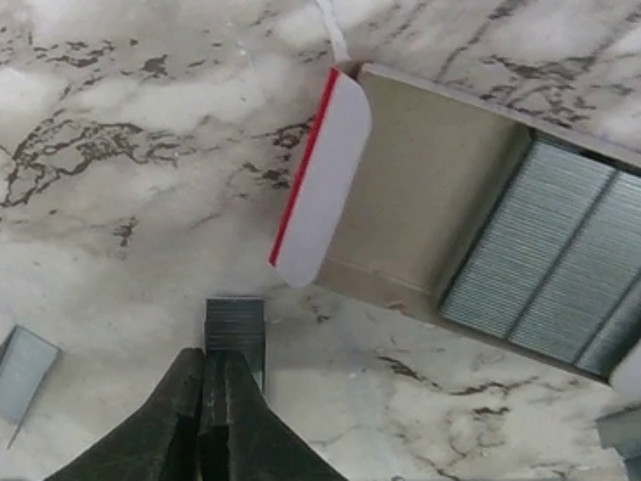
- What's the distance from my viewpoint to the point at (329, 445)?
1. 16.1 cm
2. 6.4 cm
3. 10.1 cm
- 1
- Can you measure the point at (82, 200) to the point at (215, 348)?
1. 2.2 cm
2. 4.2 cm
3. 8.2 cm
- 2
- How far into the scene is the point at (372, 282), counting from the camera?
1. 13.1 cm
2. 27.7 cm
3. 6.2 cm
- 1
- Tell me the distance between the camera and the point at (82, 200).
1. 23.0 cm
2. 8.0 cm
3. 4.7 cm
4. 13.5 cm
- 4
